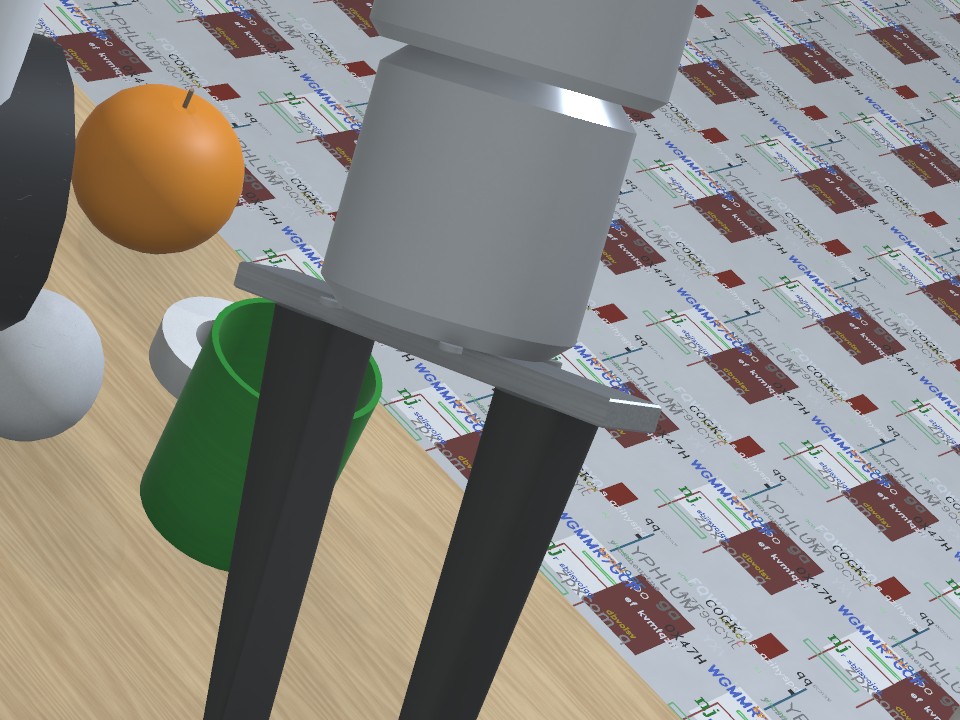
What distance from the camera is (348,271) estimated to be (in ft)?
1.83

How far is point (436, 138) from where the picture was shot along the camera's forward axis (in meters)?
0.55

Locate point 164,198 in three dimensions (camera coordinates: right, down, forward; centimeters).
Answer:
(-14.8, -7.6, 129.2)

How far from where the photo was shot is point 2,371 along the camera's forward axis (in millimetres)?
1152

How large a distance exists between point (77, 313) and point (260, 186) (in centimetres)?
172.2

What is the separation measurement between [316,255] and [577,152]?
2293 mm

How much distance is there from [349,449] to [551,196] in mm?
630

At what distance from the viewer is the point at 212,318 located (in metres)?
1.29

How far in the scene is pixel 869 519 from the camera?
2.88 metres

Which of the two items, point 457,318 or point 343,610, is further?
point 343,610

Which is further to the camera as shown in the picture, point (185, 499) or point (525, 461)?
point (185, 499)

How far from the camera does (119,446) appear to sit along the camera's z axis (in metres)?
1.22

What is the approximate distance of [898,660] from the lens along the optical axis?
271.5 cm

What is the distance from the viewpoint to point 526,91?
546 mm

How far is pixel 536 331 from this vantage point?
55.5 centimetres

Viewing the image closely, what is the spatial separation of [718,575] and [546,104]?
218.1 centimetres

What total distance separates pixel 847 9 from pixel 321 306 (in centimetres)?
332.5

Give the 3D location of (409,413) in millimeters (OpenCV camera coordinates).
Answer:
(-69, 52, 2693)

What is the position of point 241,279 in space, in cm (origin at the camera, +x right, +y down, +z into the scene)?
(-5.2, -1.8, 60.0)

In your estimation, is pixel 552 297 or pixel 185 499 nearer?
pixel 552 297

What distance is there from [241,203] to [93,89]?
20.8 cm
